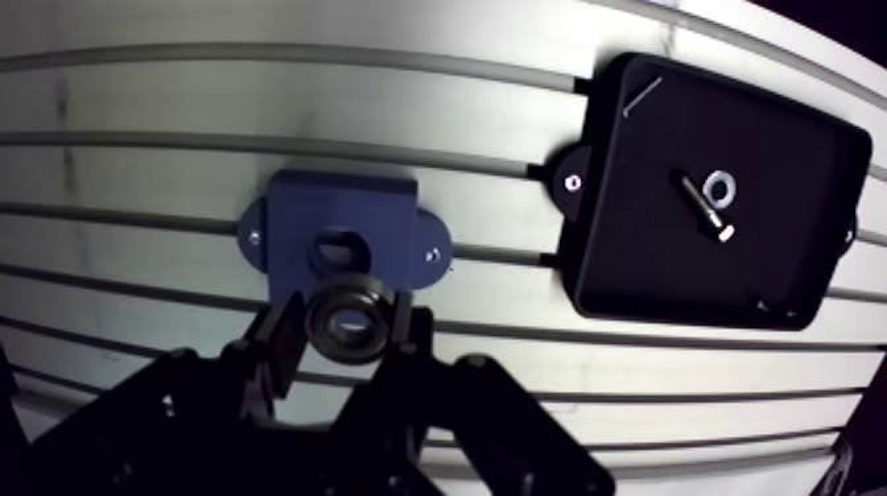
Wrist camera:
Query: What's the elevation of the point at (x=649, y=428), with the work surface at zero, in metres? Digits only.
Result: 0.000
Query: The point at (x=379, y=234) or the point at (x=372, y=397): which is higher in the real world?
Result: point at (x=372, y=397)
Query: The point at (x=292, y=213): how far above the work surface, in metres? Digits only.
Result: 0.025
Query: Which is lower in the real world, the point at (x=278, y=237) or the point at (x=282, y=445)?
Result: point at (x=278, y=237)
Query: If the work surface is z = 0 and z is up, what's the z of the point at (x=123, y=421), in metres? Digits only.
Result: 0.180
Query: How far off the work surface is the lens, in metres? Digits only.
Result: 0.257
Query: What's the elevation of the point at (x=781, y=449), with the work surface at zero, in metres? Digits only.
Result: 0.000
